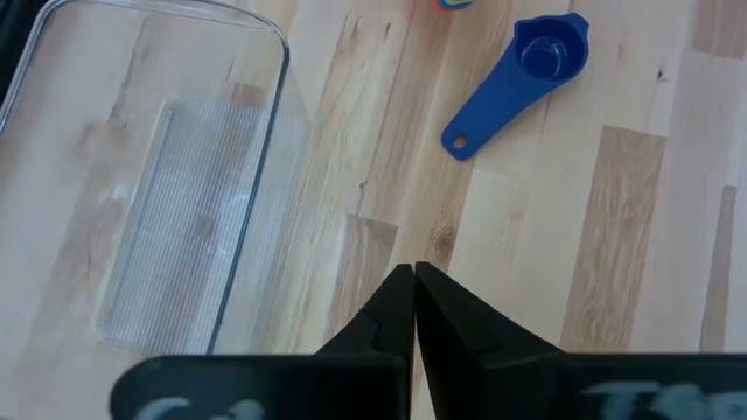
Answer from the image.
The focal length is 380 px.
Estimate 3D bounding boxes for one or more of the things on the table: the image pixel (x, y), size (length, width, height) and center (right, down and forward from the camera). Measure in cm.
- colorful plastic object: [544, 54], [13.2, 5.4, 2.3], [10.2, -9.5, 28.3] cm

